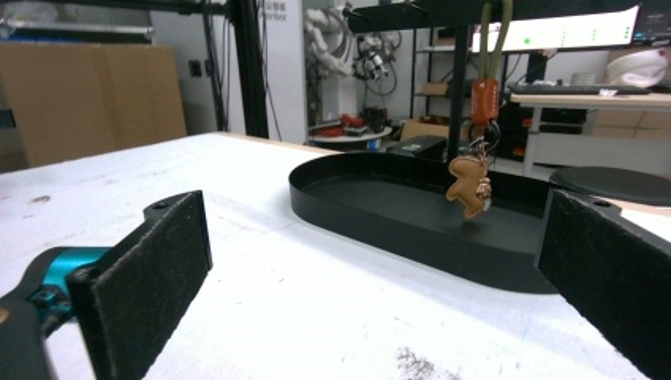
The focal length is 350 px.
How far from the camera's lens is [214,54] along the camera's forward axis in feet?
5.75

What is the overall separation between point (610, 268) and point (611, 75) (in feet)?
5.88

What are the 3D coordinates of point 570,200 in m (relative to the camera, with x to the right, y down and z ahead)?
(0.058, 0.003, 0.085)

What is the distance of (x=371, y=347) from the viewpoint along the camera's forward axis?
18.5 cm

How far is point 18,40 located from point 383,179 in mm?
2385

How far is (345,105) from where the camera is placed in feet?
11.57

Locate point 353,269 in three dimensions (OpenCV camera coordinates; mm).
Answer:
(14, 59, 253)

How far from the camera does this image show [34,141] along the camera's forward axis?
1680 millimetres

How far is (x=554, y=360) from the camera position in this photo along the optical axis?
173 mm

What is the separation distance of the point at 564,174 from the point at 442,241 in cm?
100.2

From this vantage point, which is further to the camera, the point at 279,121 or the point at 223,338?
the point at 279,121

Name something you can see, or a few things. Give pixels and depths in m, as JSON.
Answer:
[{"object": "charm", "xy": [469, 187], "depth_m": 0.270}]

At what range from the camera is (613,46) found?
4.484ft

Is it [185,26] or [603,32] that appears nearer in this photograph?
[603,32]

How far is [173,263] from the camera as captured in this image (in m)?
0.07

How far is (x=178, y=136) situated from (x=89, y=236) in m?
2.09

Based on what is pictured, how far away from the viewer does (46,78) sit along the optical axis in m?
1.65

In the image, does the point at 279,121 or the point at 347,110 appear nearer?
the point at 279,121
